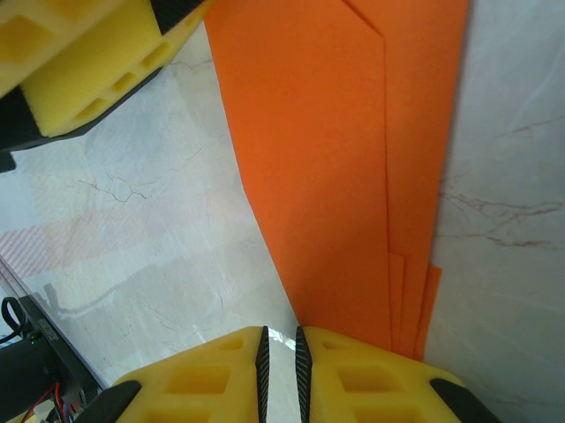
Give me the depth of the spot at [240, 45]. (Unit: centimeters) 8.3 cm
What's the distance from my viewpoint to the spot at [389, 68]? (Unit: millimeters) 62 mm
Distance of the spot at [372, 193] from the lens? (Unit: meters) 0.070 m
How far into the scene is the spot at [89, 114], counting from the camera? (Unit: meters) 0.096 m
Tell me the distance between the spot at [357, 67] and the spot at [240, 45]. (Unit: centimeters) 3.3 cm
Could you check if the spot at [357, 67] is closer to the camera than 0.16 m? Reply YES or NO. YES
